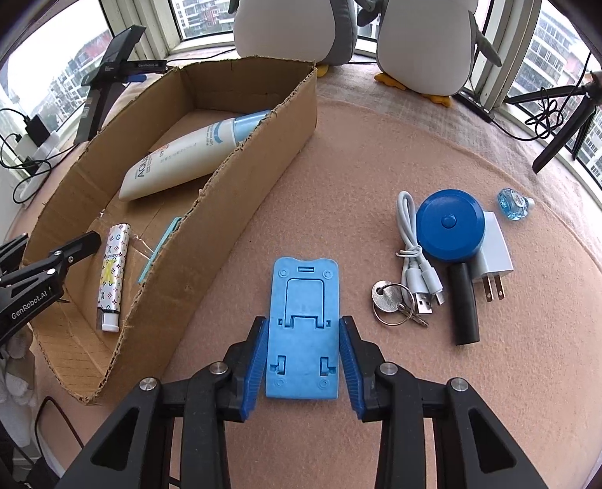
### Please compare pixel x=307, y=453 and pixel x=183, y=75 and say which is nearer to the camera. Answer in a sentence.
Comparing pixel x=307, y=453 with pixel x=183, y=75, the nearer to the camera is pixel x=307, y=453.

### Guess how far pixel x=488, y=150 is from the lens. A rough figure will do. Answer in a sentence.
Relative to the camera, pixel x=488, y=150 sits at a depth of 20 centimeters.

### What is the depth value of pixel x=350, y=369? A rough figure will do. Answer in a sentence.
The photo places pixel x=350, y=369 at a depth of 8 centimeters.

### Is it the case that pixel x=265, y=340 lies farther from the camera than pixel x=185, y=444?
Yes

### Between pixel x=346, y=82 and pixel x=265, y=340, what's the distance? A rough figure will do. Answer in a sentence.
The distance separating pixel x=346, y=82 and pixel x=265, y=340 is roughly 30 centimeters.

